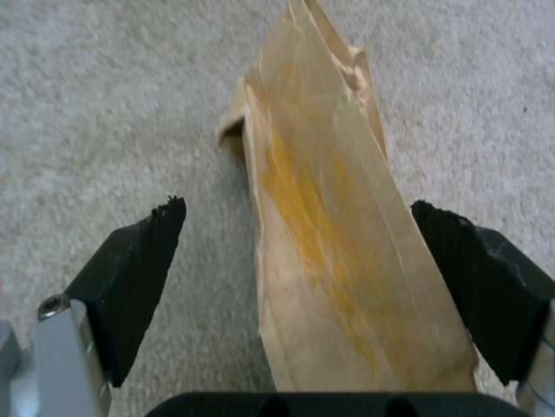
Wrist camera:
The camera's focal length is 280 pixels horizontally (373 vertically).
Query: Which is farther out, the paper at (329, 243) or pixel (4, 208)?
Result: Pixel (4, 208).
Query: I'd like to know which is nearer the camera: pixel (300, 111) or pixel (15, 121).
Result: Pixel (300, 111).
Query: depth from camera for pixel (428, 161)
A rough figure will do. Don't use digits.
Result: Two hundred three millimetres.
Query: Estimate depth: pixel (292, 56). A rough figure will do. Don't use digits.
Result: One hundred twenty millimetres.
